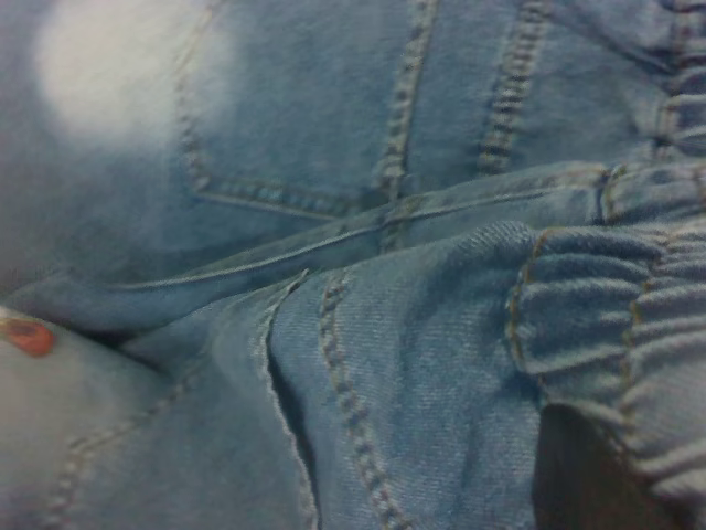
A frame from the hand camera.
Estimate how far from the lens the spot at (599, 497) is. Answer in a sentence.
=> Measured from the camera, the spot at (599, 497) is 9.3 cm away.
